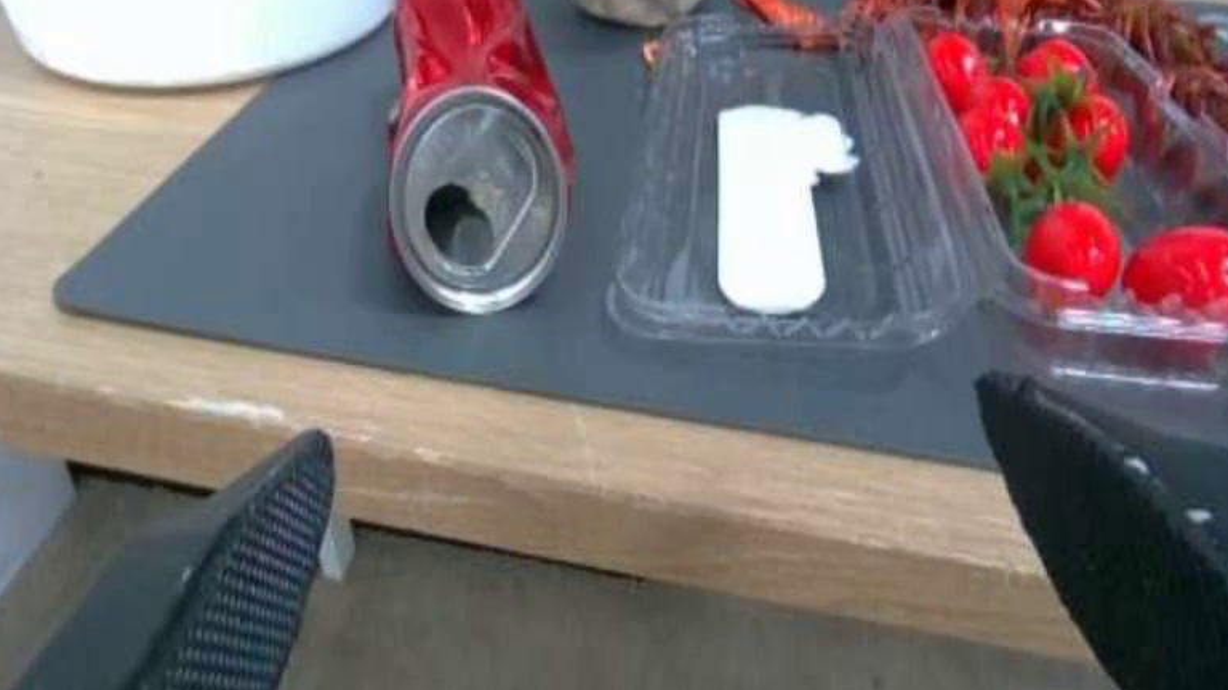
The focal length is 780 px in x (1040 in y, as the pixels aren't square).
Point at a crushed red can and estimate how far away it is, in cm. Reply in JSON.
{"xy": [482, 173], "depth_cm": 23.3}
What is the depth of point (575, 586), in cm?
115.2
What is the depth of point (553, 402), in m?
0.22
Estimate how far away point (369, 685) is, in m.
1.03
